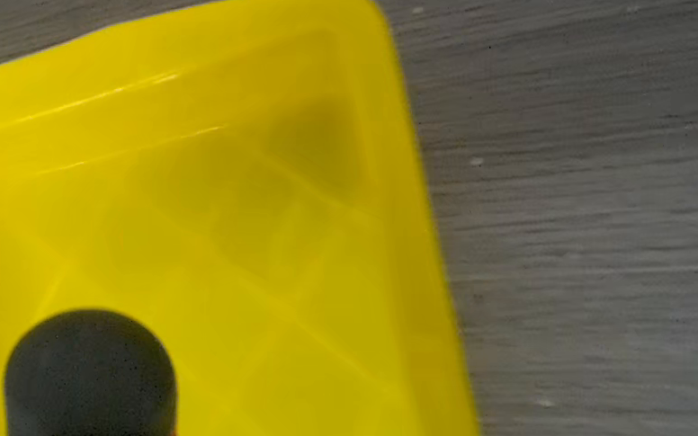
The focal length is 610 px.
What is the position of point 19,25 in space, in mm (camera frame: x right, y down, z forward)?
(-126, -70, 207)

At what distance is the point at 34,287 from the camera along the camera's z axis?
20.0 cm

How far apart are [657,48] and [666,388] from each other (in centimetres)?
8.4

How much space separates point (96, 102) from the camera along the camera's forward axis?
0.138m

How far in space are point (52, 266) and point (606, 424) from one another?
16.9cm

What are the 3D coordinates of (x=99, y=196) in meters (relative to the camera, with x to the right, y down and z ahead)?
(-0.087, -0.006, 0.202)

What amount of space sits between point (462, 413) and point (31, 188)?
0.154 m

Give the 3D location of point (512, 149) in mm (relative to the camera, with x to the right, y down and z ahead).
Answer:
(43, -20, 202)

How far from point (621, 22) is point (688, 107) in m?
0.026

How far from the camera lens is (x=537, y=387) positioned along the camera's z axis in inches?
7.96

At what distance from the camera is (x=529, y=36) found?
0.202 m

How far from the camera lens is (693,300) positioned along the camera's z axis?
201mm

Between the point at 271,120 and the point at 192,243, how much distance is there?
0.153 feet

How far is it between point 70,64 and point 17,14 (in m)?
0.106

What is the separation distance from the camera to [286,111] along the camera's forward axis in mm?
202

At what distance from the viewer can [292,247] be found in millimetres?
202

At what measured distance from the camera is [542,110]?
202 millimetres

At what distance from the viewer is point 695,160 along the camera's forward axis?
20.1cm
